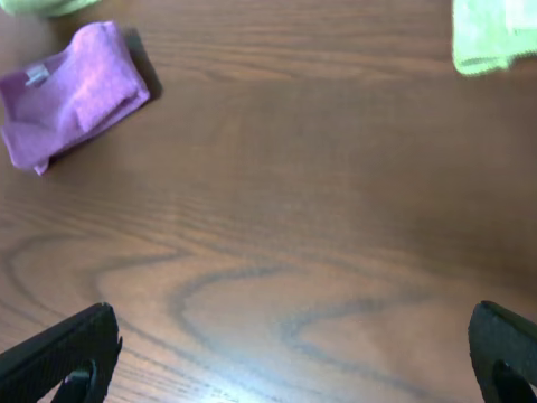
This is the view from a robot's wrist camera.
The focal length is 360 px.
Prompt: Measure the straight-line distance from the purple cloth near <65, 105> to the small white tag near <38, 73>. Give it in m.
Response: 0.061 m.

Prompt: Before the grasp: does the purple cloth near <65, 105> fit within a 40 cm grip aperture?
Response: Yes.

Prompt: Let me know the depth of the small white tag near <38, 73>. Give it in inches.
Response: 15.9 in.

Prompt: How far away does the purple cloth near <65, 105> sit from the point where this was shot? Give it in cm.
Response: 38.7 cm.

